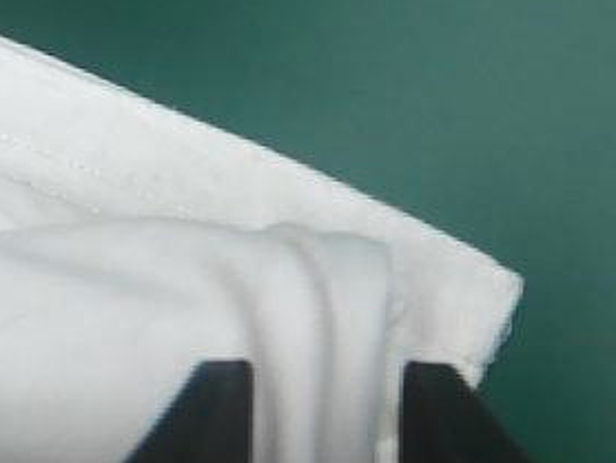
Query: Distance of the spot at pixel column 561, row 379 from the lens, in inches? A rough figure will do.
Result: 8 inches
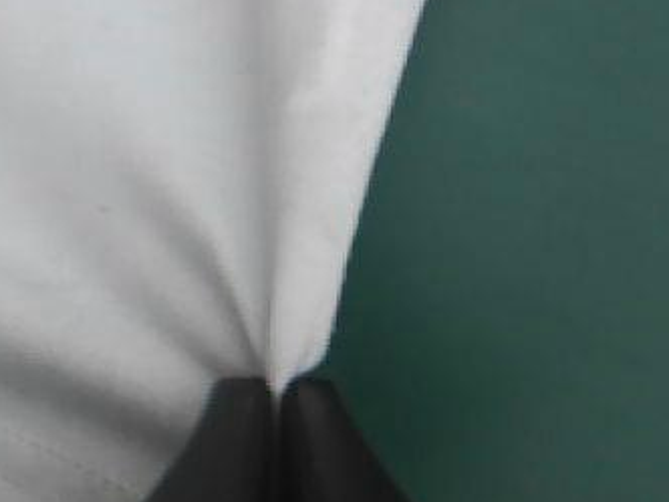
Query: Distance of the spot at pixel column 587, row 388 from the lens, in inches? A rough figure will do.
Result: 10 inches
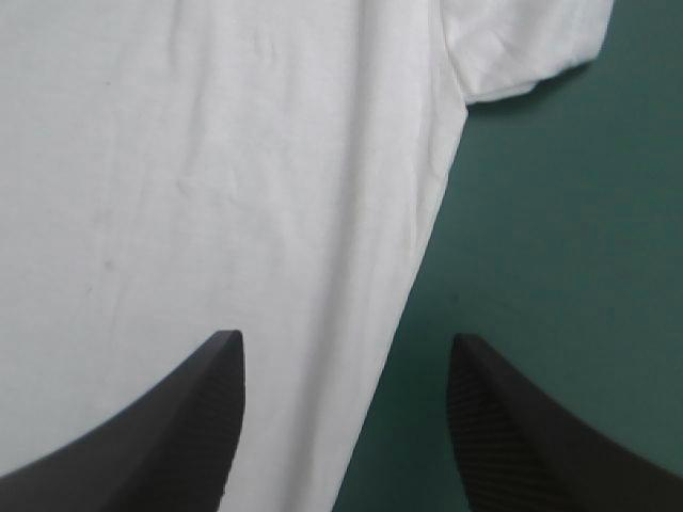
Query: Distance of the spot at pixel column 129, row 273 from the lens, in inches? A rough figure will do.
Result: 10 inches
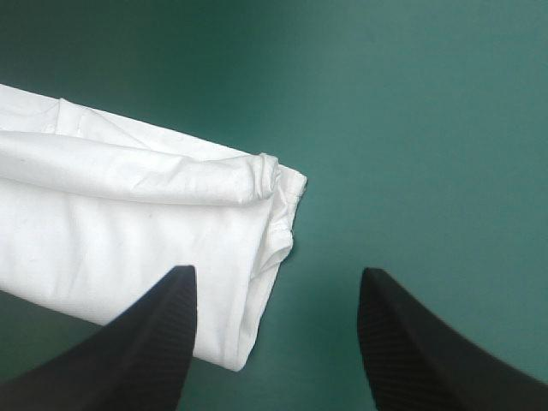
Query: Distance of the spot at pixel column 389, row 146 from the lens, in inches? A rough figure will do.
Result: 12 inches
